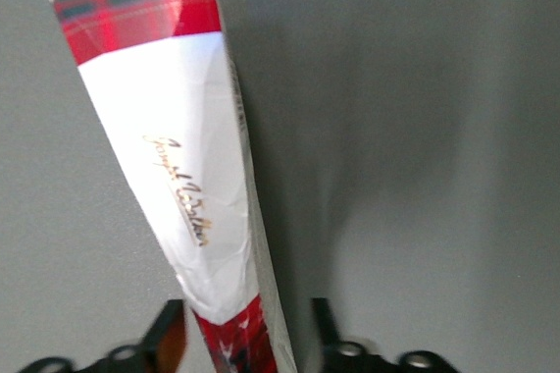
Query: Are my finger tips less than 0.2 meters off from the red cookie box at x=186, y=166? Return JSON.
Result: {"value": true}
